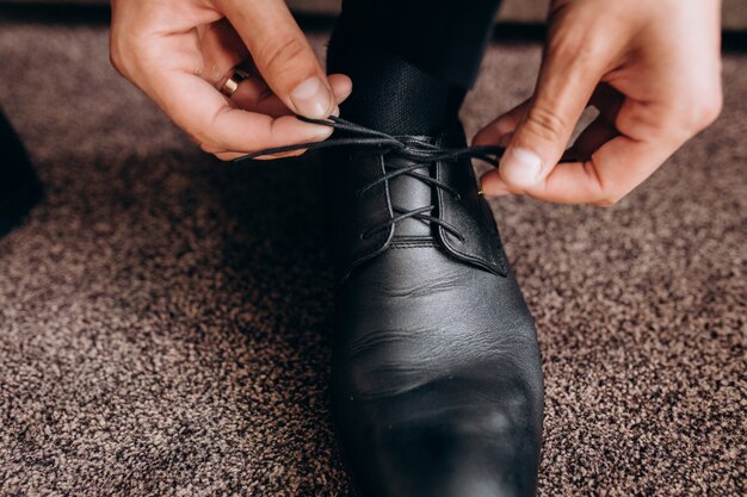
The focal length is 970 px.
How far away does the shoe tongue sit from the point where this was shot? About 473 millimeters from the camera.
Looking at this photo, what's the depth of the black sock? 477 millimeters from the camera.
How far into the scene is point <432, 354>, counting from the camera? I'd estimate 442 millimeters.
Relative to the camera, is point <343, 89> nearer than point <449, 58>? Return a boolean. false
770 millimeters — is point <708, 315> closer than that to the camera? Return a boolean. true
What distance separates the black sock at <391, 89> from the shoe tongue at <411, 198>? It's about 54 millimeters.
